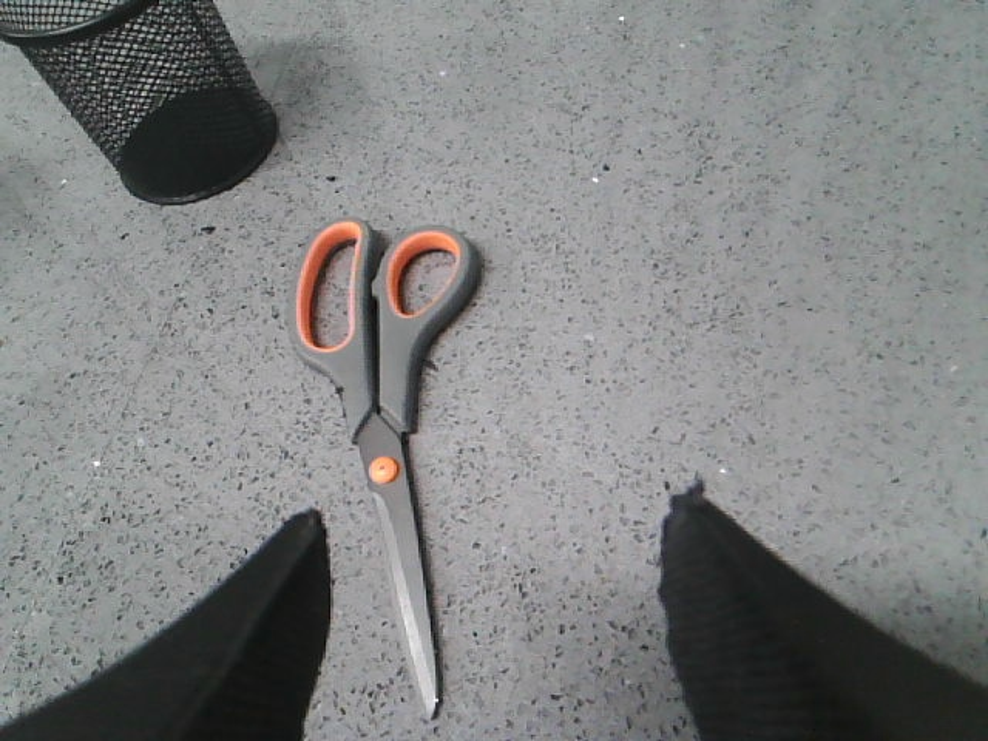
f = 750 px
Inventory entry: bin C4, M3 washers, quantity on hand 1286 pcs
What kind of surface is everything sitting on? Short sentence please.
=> It's a grey surface with dark and light speckles.
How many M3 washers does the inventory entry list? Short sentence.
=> The entry lists 1286 pcs.
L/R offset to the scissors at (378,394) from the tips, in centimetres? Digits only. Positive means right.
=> -4.4
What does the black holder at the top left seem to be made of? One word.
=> Metal
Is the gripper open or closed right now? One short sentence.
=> The gripper is open.
